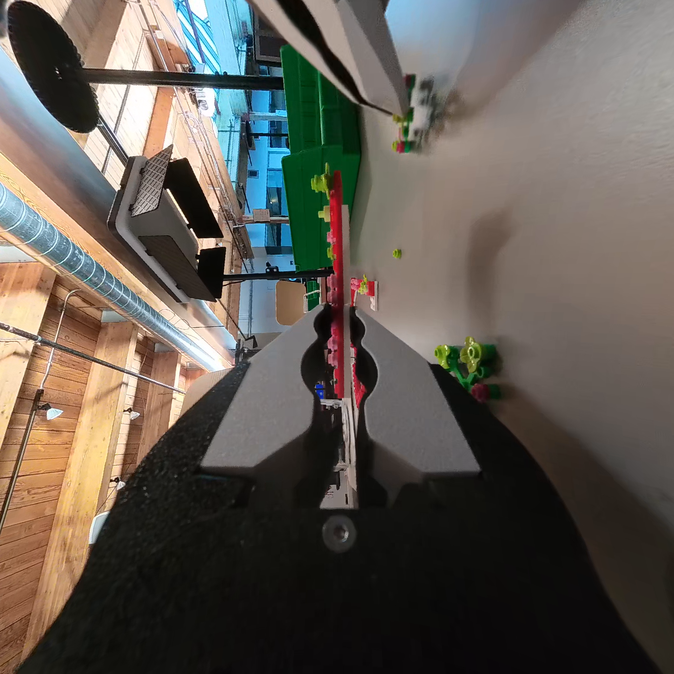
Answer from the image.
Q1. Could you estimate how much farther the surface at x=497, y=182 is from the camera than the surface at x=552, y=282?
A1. Something like 0.023 m.

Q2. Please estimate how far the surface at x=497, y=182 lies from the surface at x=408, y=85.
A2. Just about 0.118 m.

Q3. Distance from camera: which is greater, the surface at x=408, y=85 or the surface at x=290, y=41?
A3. The surface at x=408, y=85 is the more distant one.

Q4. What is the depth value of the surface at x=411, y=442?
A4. Around 0.070 m.

